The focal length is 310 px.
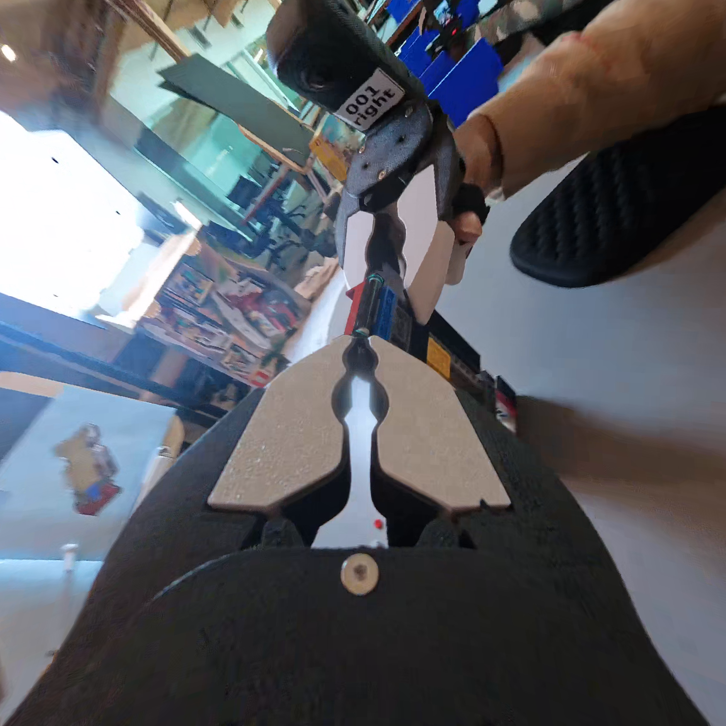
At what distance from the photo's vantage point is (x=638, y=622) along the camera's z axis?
4.9cm

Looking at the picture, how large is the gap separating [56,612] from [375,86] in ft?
1.54

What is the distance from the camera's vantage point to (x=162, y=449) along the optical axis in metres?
0.39

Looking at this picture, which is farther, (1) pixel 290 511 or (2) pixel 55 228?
(2) pixel 55 228

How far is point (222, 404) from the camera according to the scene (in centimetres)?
238.0

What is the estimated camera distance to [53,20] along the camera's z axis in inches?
139.49

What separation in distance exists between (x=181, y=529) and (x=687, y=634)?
23.4cm

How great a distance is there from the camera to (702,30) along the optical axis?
208mm

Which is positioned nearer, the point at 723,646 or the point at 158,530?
the point at 158,530

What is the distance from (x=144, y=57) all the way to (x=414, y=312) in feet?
23.36

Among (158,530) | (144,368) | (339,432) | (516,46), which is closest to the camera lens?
(158,530)

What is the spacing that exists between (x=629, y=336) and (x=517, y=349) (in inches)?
3.15

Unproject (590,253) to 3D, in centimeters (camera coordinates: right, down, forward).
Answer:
(19.2, -9.2, 26.3)

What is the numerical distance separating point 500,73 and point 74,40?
605.8 centimetres

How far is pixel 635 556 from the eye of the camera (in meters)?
0.17

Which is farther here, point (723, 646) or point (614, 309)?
point (614, 309)

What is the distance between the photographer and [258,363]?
0.65 metres

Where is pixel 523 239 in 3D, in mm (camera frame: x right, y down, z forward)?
(168, -130, 325)

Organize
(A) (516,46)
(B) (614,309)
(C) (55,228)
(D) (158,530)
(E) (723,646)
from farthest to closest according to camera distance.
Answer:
(A) (516,46) > (C) (55,228) > (B) (614,309) > (E) (723,646) > (D) (158,530)

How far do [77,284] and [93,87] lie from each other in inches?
231.25

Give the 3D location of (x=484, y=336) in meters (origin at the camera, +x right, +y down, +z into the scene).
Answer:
(0.127, -0.028, 0.324)

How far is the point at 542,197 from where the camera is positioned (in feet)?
1.19

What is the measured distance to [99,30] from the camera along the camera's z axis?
3.79 meters
